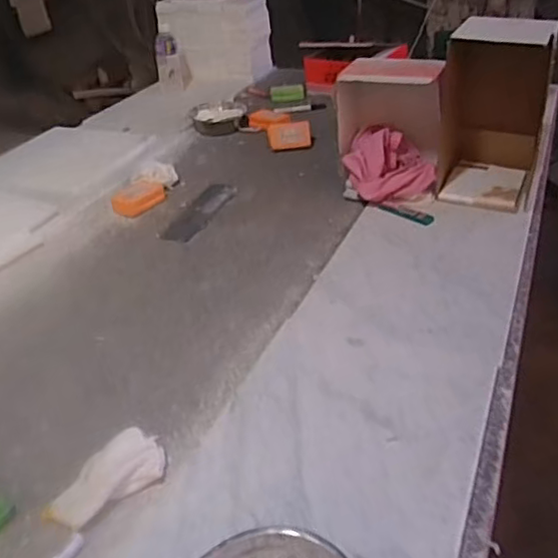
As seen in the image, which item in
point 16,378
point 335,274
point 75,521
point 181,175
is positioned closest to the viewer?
point 75,521

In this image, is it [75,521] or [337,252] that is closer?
[75,521]

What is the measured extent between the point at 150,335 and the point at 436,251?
473 millimetres

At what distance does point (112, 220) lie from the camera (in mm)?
1208

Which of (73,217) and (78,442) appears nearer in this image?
(78,442)

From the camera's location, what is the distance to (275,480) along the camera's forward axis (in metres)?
0.706

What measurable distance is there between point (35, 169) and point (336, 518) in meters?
0.998

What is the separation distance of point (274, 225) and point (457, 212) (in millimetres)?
338

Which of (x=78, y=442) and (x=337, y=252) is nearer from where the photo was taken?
(x=78, y=442)

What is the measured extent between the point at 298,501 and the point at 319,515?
2.7cm

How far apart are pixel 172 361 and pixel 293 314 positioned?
0.185 metres

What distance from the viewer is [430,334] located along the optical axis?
87.2 cm

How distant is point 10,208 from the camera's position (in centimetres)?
121.1

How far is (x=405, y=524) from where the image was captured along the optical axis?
651 millimetres

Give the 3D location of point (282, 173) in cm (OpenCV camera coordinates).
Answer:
(0.8, -22.9, 134.1)

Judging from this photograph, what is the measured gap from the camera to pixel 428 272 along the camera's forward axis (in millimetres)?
993

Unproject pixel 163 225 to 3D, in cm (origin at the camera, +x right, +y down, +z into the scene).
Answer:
(-21.5, -10.3, 119.8)

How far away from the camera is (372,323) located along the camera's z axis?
90.5 centimetres

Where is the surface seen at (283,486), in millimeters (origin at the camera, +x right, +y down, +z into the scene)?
(7, 217, 698)

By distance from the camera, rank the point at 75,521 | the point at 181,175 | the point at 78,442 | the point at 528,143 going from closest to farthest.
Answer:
the point at 75,521
the point at 78,442
the point at 528,143
the point at 181,175

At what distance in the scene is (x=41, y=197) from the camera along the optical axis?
1.249 meters

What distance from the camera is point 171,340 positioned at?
3.007 ft

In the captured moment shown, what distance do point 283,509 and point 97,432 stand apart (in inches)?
9.88
